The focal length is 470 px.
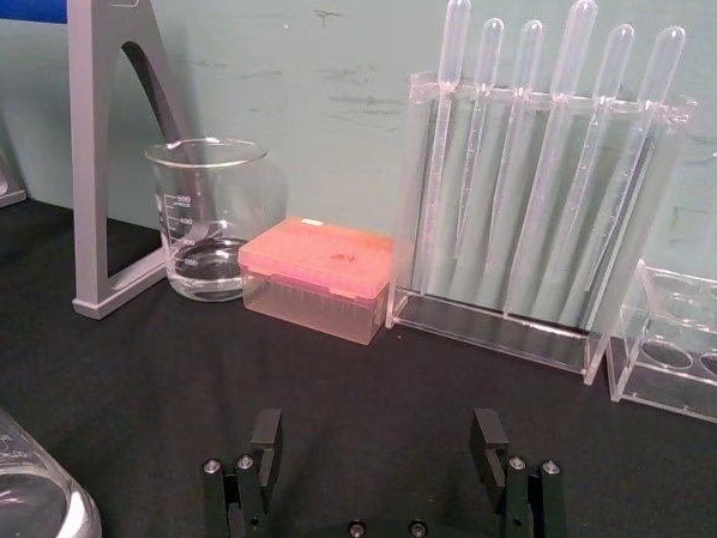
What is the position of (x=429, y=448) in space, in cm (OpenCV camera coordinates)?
(4.1, 10.3, 26.8)

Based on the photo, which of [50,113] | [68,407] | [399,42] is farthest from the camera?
[50,113]

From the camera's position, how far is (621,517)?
23.4 cm

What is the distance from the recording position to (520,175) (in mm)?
352

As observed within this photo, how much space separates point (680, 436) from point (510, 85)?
0.250m

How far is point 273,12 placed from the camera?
0.374 m

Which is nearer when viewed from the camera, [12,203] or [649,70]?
[649,70]

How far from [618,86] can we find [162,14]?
14.58 inches

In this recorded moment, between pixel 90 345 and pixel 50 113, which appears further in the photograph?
pixel 50 113

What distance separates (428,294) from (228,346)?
0.596ft

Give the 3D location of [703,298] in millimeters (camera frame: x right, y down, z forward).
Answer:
(232, 20, 316)

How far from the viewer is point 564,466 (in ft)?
0.856

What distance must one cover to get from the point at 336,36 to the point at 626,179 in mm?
236

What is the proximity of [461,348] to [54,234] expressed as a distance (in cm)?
43.2

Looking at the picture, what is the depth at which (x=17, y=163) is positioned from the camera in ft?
1.847

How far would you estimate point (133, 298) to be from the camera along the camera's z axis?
0.391 metres

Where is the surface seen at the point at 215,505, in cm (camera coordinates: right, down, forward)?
(-3.8, 6.4, 12.5)

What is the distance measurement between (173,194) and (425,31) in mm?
219

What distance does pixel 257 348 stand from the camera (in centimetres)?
34.3

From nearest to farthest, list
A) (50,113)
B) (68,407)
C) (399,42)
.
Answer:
(68,407), (399,42), (50,113)

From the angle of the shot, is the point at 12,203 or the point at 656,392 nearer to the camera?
the point at 656,392

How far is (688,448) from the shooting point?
27.7 centimetres

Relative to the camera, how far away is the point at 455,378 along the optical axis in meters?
0.324
